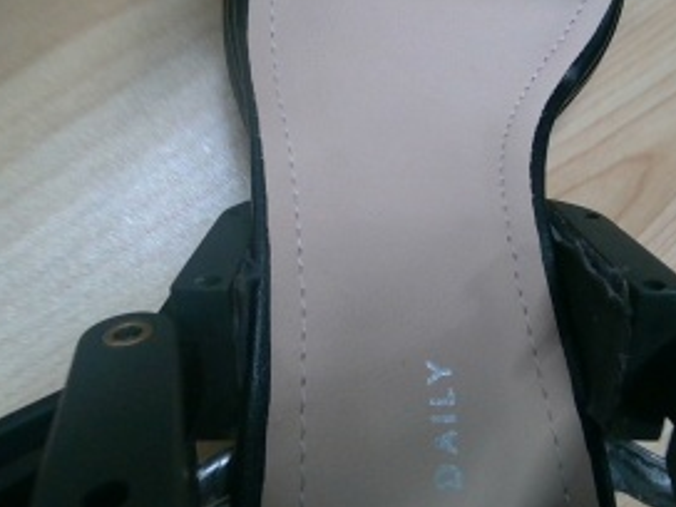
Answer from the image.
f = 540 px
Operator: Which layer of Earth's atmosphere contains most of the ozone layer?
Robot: The stratosphere
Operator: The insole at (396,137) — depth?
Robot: 0.093 meters.
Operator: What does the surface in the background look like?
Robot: It is a light surface with a wood-grain look.
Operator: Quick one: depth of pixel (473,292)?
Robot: 0.085 meters.
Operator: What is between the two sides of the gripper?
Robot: A shoe or sandal with a pinkish-beige stitched insole and black edges is between them.
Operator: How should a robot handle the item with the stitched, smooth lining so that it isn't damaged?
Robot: Grip it gently by its sturdy dark edges and avoid scratching the smooth lining.
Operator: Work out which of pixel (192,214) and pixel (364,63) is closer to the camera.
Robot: Pixel (364,63).
